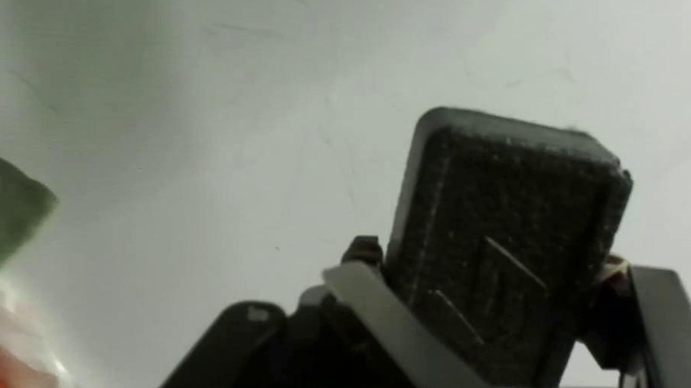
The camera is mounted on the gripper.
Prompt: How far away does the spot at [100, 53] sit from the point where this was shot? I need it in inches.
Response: 12 in or so.

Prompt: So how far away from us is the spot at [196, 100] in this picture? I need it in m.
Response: I'd estimate 0.30 m.

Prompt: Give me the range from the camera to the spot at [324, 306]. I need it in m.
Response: Its depth is about 0.12 m.

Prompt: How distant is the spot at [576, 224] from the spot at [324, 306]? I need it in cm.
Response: 6 cm

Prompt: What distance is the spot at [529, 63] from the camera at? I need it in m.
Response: Maybe 0.30 m.

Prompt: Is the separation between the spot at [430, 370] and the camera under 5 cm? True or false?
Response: false

